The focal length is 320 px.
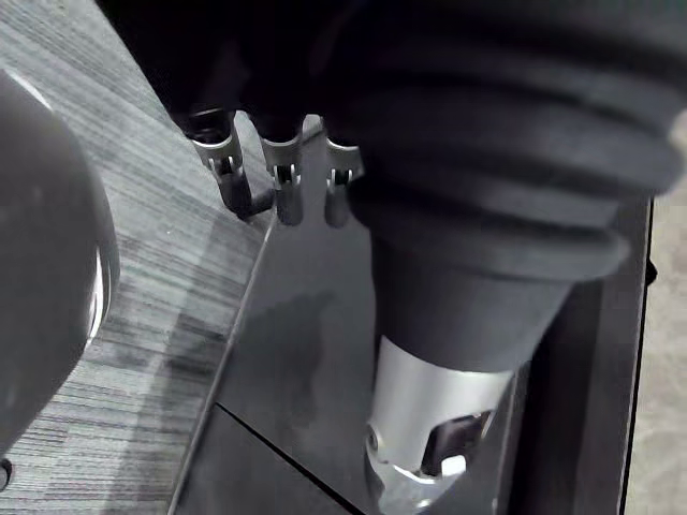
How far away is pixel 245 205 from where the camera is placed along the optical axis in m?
0.18

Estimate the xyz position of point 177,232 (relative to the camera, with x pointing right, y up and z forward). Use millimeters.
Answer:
(-318, 65, 590)

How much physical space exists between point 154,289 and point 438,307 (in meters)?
0.62

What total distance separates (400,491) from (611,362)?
0.314 ft

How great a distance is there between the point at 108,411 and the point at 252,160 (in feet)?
1.69

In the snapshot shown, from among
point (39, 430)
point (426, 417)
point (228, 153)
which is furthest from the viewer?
point (39, 430)

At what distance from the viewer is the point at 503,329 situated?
6.5 centimetres

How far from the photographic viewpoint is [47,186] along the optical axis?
170 mm

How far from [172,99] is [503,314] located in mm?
101

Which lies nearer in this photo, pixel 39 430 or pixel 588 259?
pixel 588 259

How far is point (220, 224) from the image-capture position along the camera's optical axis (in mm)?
640

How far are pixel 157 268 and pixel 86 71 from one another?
32.9 centimetres

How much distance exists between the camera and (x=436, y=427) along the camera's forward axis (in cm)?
7.9

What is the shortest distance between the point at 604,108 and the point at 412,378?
0.197 ft

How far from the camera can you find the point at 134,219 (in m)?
0.55

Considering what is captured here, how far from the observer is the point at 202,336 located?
619 millimetres

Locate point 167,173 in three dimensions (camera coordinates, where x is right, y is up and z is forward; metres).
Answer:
(-0.330, 0.169, 0.580)

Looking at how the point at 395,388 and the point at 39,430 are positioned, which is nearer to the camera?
the point at 395,388

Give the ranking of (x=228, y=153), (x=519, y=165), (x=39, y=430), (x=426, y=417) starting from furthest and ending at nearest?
(x=39, y=430), (x=228, y=153), (x=426, y=417), (x=519, y=165)

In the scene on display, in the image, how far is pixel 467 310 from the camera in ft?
0.21

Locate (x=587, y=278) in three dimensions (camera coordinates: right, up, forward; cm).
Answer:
(4.4, -0.2, 6.1)

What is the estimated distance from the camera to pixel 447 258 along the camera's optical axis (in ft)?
0.19

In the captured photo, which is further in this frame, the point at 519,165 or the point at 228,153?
the point at 228,153
